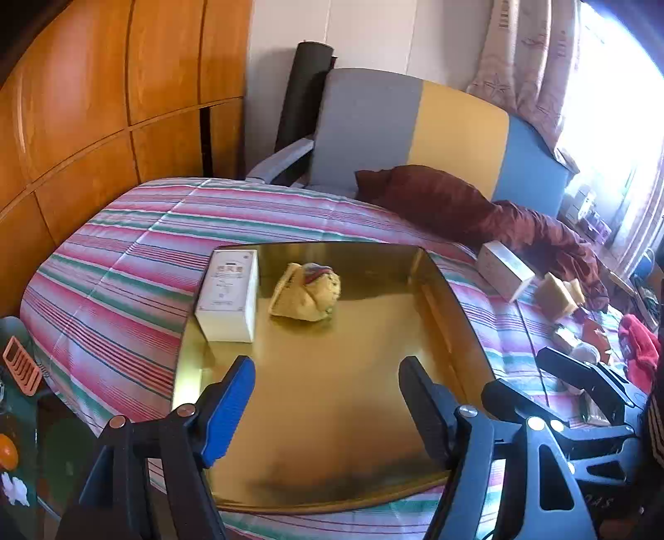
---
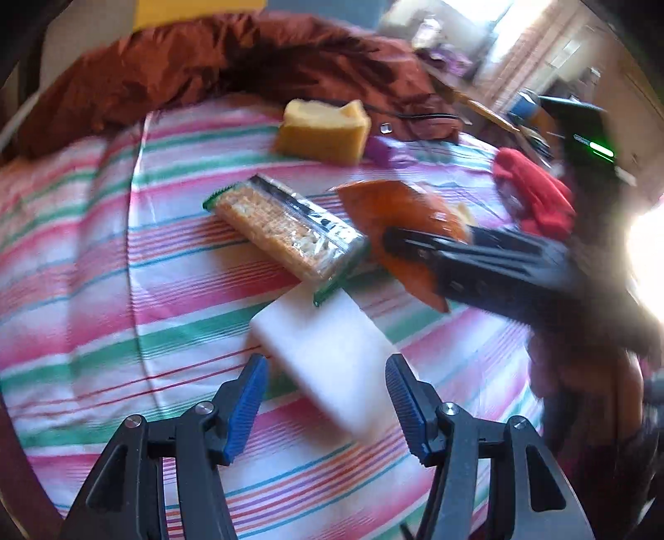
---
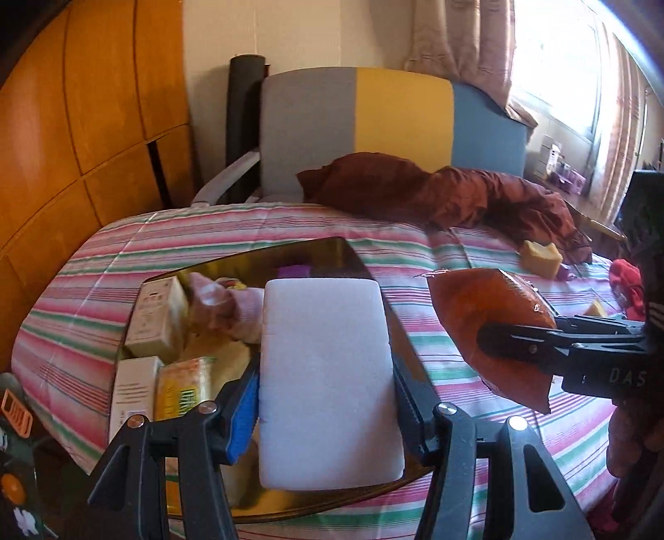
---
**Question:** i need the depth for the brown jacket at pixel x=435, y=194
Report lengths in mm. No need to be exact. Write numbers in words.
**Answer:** Three hundred sixty-six millimetres.

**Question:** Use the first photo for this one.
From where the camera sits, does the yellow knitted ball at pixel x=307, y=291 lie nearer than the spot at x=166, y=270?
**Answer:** Yes.

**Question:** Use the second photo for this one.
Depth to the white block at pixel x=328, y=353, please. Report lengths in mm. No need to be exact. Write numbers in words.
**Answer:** One hundred thirty-six millimetres.

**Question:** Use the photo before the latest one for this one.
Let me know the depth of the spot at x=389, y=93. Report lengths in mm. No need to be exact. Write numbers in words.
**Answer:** Two hundred fifty-two millimetres.

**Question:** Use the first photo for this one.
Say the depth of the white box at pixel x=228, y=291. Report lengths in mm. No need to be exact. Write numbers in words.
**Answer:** Two hundred forty-one millimetres.

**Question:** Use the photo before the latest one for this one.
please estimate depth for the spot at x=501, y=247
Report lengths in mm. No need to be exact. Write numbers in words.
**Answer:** One hundred fifty-three millimetres.

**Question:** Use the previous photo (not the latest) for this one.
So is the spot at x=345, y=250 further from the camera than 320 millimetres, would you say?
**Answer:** No.

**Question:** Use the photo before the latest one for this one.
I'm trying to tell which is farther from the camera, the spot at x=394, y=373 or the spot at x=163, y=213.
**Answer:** The spot at x=163, y=213.

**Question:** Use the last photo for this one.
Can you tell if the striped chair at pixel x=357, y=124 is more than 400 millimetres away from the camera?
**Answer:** Yes.

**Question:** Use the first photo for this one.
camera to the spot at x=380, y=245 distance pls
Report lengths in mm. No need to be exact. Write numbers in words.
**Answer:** Three hundred twenty-two millimetres.

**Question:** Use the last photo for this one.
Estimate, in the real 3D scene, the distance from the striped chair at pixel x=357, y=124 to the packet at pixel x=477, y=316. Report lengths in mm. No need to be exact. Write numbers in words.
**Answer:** Nine hundred sixteen millimetres.

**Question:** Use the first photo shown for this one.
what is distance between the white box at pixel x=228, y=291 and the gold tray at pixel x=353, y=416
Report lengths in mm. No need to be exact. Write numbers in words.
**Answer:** One hundred seventy millimetres.

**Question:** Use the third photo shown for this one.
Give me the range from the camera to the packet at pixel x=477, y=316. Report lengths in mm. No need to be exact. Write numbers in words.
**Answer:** One hundred thirty-one millimetres.

